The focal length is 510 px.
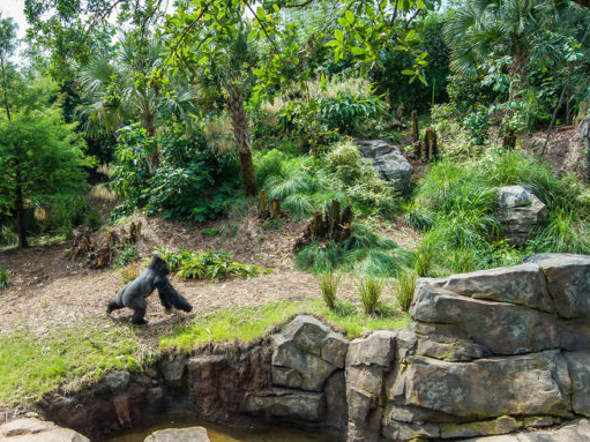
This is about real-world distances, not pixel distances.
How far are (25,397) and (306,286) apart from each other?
13.8 feet

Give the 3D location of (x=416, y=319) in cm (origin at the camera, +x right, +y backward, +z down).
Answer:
(111, -552, 103)

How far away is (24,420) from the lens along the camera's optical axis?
4.30 m

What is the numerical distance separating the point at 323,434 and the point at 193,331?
75.8 inches

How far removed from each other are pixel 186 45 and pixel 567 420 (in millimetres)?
4534

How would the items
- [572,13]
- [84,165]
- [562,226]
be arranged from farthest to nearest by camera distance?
[572,13], [84,165], [562,226]

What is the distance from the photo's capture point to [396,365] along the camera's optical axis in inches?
217

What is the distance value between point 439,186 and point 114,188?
23.4ft

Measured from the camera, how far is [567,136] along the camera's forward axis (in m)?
13.4

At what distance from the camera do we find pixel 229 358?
19.3ft

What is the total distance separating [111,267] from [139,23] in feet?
19.7

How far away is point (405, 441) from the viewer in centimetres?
516

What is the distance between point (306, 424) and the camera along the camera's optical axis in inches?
230

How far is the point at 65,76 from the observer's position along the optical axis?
13.0ft

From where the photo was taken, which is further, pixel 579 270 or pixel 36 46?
pixel 579 270

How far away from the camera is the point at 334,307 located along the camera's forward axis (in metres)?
6.65

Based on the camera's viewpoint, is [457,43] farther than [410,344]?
Yes

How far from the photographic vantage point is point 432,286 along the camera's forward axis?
553 cm

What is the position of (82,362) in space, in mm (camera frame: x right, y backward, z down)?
(-2547, -5449, 1690)

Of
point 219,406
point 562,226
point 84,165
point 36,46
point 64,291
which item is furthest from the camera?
point 84,165

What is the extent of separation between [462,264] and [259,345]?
10.8ft

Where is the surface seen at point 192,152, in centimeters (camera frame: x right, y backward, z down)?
(-249, -1146, -151)

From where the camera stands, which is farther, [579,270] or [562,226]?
[562,226]
